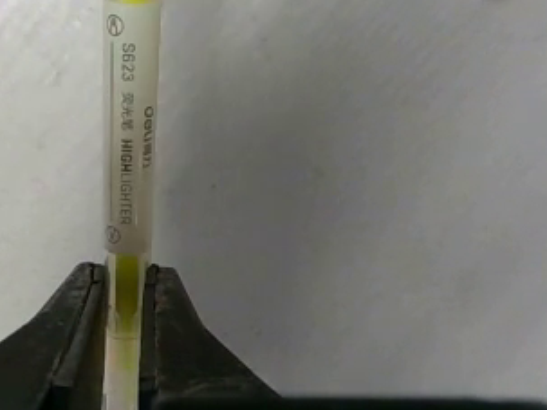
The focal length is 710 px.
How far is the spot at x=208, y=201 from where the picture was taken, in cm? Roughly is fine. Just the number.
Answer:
20
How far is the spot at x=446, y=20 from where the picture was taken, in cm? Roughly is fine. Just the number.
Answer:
20
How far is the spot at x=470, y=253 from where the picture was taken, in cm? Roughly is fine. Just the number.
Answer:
22
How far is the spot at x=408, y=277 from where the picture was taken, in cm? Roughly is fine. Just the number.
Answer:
22
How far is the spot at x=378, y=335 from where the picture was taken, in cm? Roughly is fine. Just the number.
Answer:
23
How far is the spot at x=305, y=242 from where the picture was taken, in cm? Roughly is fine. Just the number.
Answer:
21
